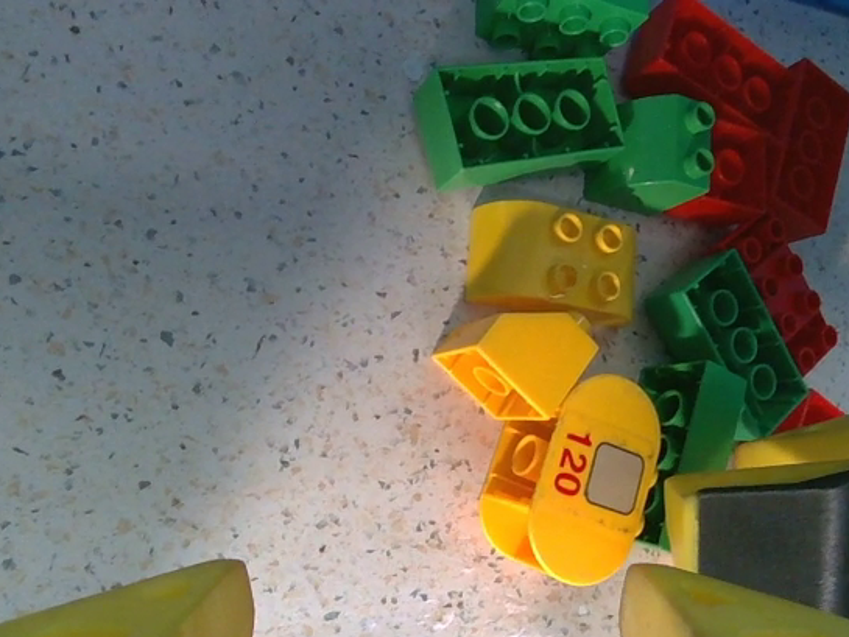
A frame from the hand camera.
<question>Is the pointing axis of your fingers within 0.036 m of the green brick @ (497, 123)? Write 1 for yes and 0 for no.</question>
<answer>0</answer>
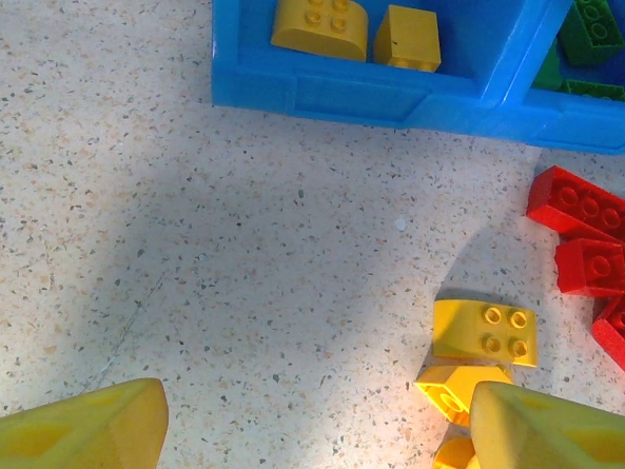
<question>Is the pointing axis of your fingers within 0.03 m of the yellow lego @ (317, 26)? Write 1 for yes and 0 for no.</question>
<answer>0</answer>
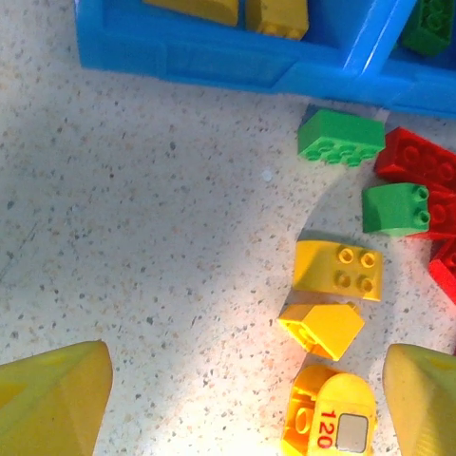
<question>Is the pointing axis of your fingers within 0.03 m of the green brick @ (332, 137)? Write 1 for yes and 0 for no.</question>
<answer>0</answer>
